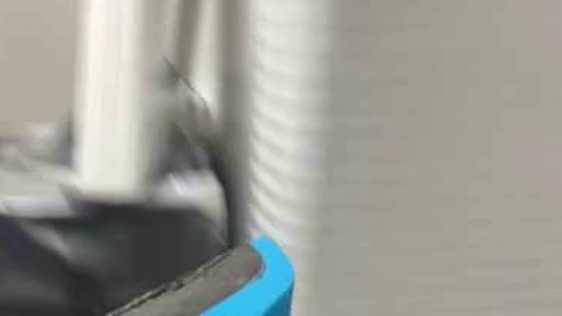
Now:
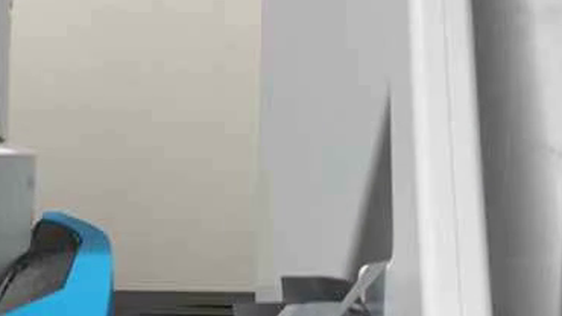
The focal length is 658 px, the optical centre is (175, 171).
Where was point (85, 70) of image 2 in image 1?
out of view
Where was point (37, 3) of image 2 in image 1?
out of view
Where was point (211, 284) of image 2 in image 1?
hidden
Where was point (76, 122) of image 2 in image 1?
out of view
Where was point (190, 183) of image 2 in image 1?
hidden
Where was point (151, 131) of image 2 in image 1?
out of view
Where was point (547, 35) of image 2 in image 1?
out of view
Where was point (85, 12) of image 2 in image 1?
out of view
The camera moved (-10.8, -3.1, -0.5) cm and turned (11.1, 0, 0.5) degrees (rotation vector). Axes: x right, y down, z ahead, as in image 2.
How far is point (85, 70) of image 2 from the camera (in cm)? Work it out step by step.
Match in image 1: out of view, so can't triangulate
Depth ≈ 88.9 cm
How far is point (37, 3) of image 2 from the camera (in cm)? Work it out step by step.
Match in image 1: out of view, so can't triangulate
Depth ≈ 89.4 cm
